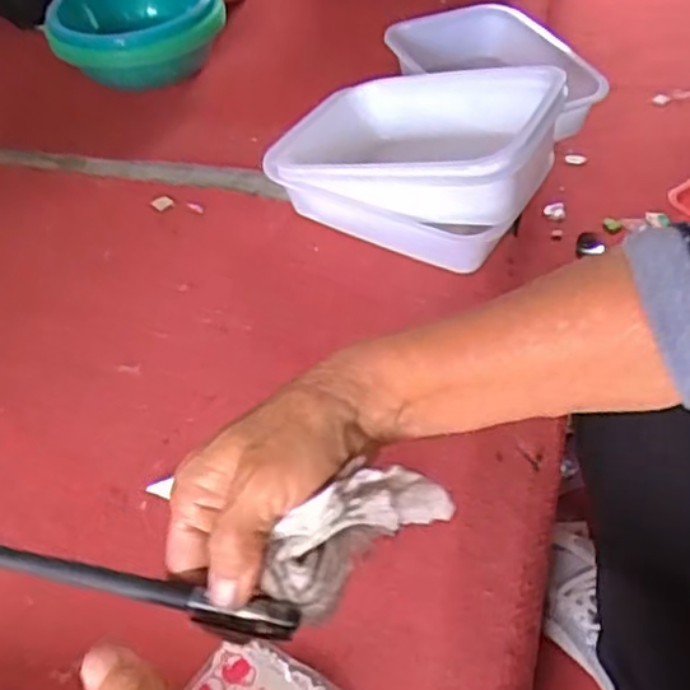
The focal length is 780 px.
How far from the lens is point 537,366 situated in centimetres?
34.3

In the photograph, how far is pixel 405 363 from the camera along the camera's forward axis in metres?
0.35

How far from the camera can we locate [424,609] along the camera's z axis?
1.937 ft

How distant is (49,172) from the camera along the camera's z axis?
101.0 cm

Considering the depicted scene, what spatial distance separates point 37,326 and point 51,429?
5.35 inches

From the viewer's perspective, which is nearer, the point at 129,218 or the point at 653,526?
the point at 653,526

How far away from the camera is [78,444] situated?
71.1cm

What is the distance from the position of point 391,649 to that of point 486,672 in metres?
0.07

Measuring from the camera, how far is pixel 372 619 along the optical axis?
0.59 metres

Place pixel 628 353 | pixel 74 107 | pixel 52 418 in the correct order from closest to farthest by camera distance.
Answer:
pixel 628 353, pixel 52 418, pixel 74 107

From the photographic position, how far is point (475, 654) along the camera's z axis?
56.9 centimetres

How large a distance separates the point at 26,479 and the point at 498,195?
47.8cm

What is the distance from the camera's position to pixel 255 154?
101.3 cm

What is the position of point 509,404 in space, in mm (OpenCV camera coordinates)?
(77, 27, 358)

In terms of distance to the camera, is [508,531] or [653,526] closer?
[653,526]

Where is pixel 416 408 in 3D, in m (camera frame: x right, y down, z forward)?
(0.034, 0.028, 0.358)

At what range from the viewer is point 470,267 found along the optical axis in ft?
2.61

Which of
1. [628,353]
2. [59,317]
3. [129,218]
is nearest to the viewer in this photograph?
[628,353]

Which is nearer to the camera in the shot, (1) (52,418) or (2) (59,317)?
(1) (52,418)

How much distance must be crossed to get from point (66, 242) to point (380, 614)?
562mm

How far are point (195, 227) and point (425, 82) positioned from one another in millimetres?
315

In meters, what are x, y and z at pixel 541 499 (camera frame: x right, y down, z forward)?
(0.173, 0.133, 0.676)

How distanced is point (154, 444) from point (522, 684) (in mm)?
358
